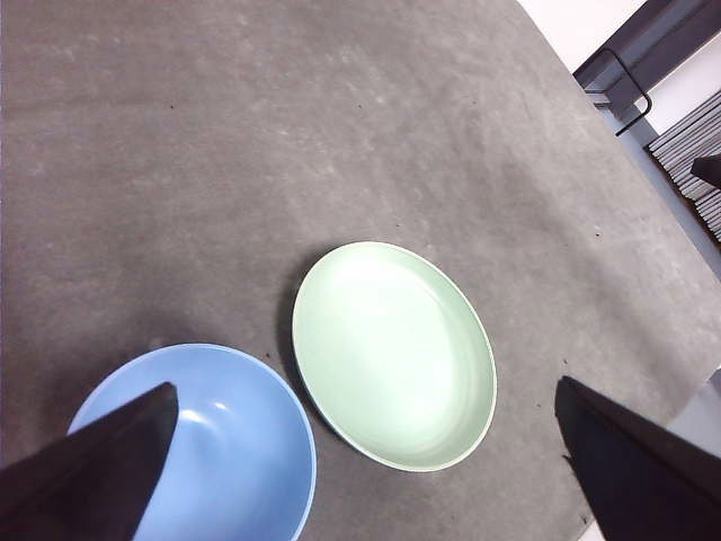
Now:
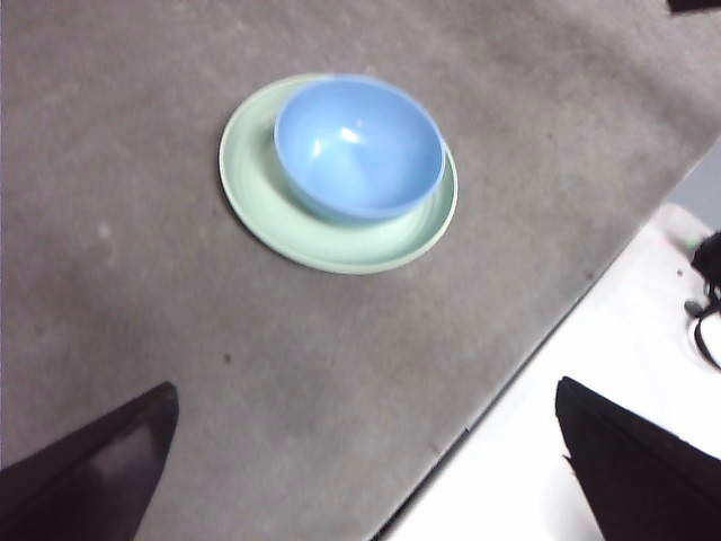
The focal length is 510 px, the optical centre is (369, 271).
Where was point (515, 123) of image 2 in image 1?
[539, 339]
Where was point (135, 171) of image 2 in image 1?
[199, 289]
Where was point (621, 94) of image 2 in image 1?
[622, 337]
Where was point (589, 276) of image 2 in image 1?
[584, 521]
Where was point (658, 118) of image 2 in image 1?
[647, 370]
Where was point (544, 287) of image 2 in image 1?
[547, 523]
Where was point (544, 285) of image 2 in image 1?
[547, 521]
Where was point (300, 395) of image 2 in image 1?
out of view
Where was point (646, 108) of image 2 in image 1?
[639, 357]
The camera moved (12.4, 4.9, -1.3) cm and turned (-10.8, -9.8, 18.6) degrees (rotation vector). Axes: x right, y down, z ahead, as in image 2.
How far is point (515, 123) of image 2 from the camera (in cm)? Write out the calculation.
Same point in image 1: (539, 339)
Lens distortion: small
With the camera's turn undone = (539, 339) rotated by (10.8, 9.8, -18.6) degrees = (640, 168)
Disparity in x = 640 - 515 = 125 px
Pixels from centre = 640 - 369 = 271 px
Depth = (focal length * move right - pixels from centre * move ahead) / disparity = (510 * 12.4 - 271 * (-1.3)) / 125 = (6324 - (-352.3)) / 125 = 6676.3 / 125 = 53.4 cm
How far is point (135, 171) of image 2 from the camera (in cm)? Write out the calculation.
Same point in image 1: (199, 289)
Lens distortion: small
With the camera's turn undone = (199, 289) rotated by (10.8, 9.8, -18.6) degrees = (289, 233)
Disparity in x = 289 - 135 = 154 px
Pixels from centre = 289 - 369 = -80 px
Depth = (focal length * move right - pixels from centre * move ahead) / disparity = (510 * 12.4 - (-80) * (-1.3)) / 154 = (6324 - 104) / 154 = 6220 / 154 = 40.4 cm
